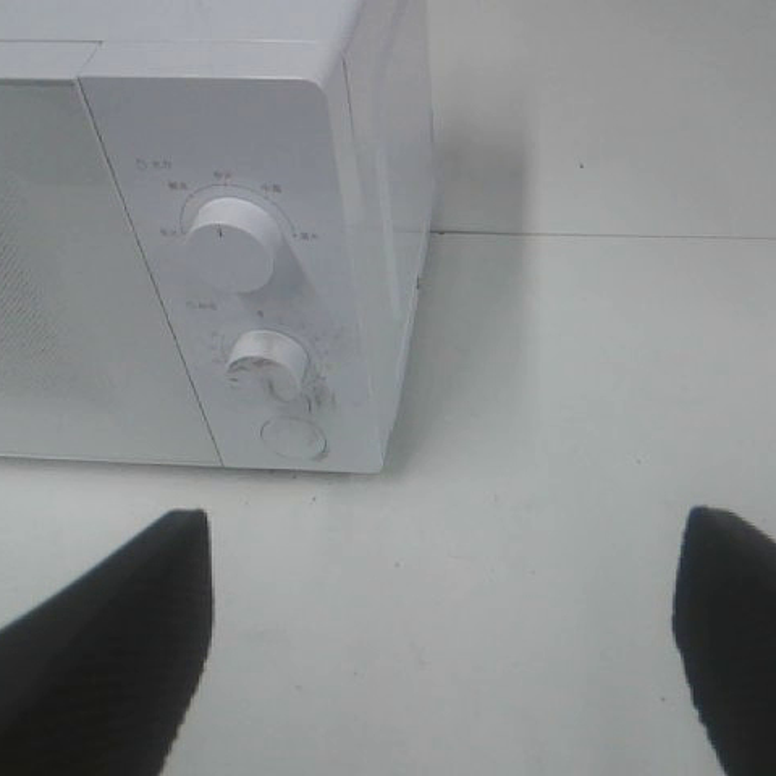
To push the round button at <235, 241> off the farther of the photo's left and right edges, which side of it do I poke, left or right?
left
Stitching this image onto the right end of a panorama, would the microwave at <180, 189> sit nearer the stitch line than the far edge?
yes
